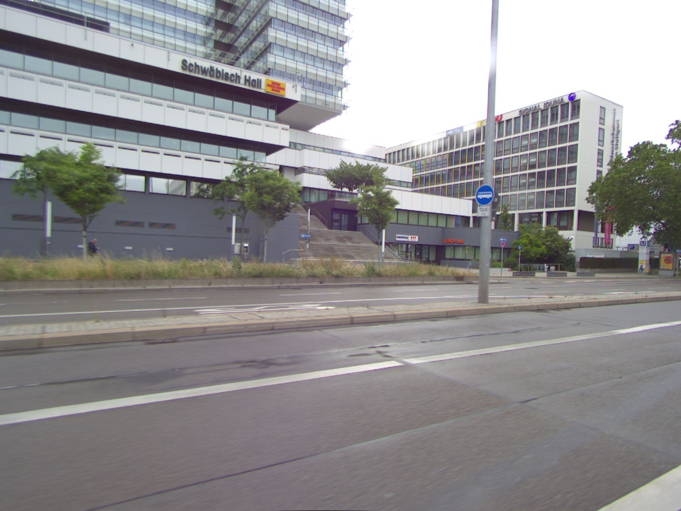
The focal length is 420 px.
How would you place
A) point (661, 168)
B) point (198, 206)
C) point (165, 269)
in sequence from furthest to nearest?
point (661, 168) > point (198, 206) > point (165, 269)

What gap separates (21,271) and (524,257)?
59020mm

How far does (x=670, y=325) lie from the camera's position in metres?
9.75

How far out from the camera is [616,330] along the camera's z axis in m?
8.88

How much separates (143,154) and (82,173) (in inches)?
728

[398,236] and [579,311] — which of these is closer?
[579,311]

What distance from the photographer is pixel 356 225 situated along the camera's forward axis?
5920 cm

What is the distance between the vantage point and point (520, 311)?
1144 cm

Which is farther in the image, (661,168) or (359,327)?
(661,168)

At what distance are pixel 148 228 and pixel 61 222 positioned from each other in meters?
6.59

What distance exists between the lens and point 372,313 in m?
9.60

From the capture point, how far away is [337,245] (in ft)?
162

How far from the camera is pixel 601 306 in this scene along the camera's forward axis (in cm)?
1343

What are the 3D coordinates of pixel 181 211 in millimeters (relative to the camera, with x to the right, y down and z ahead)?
(-14937, -3927, 38838)

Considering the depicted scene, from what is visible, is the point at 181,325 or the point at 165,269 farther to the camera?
the point at 165,269

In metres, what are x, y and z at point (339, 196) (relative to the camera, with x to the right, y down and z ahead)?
(-0.18, -7.60, 56.85)

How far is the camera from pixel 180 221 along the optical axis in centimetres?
3878

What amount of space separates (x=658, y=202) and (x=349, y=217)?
35.4m

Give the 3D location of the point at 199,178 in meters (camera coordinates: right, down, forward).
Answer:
(-13.87, -7.31, 40.83)

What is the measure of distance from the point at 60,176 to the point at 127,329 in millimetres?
14341

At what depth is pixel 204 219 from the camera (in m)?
40.0

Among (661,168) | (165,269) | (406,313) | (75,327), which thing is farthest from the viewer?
(661,168)

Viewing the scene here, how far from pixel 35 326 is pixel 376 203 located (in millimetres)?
22404
